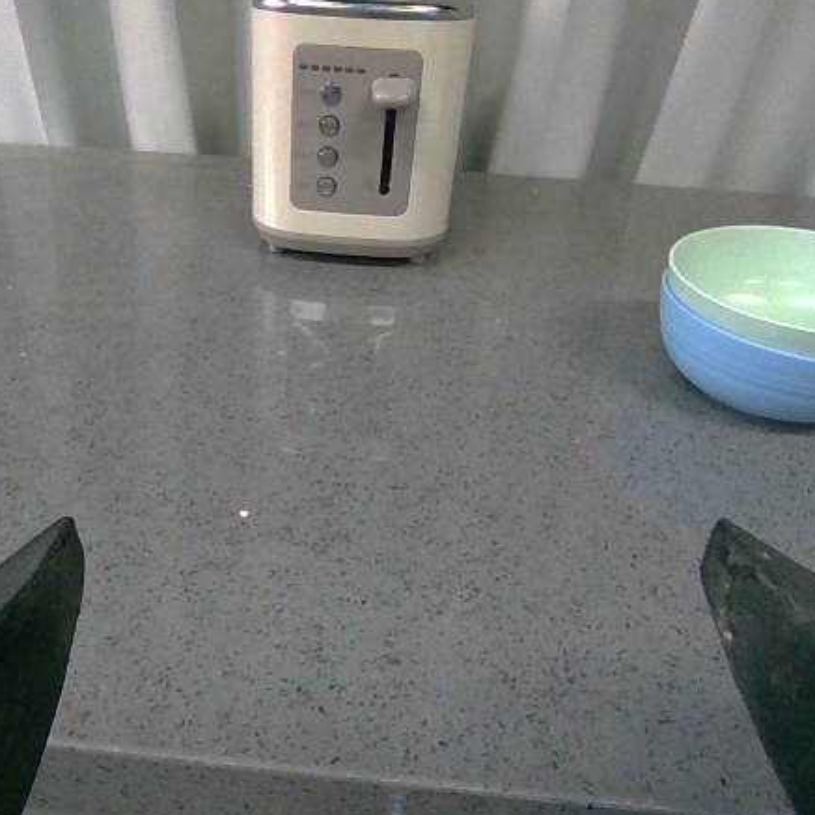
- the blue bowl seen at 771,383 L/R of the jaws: right
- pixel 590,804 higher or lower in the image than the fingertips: lower
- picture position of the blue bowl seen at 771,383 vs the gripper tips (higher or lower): higher
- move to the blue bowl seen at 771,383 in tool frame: right by 22.0 cm, down by 11.4 cm, forward by 24.6 cm
